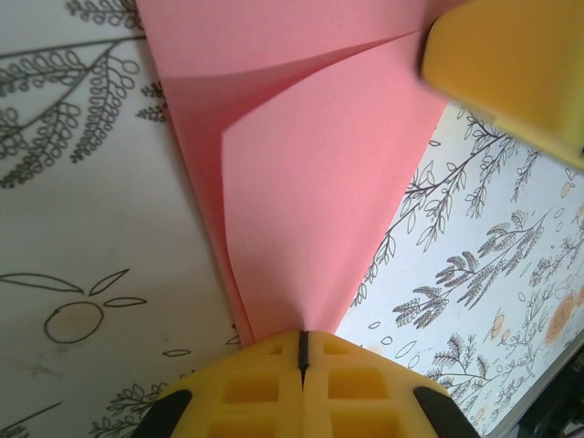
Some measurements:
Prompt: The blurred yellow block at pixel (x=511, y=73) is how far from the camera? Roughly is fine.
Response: 7 centimetres

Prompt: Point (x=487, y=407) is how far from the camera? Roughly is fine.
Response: 21 centimetres

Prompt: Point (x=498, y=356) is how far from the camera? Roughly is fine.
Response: 19 centimetres

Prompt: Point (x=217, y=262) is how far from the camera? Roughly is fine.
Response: 7 centimetres

